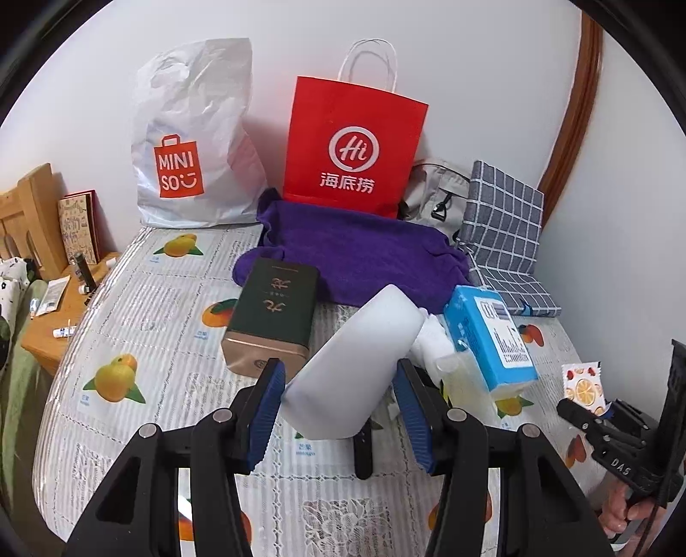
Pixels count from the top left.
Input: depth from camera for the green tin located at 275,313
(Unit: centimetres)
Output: approximately 24.2 centimetres
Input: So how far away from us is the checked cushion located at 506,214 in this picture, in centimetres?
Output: approximately 45.0 centimetres
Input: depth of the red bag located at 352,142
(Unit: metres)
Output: approximately 0.388 metres
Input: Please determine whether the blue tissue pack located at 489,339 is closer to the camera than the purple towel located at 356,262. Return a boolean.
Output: true
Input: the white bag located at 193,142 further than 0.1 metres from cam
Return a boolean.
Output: true
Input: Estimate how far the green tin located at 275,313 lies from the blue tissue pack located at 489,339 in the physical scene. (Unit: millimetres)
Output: approximately 249 millimetres
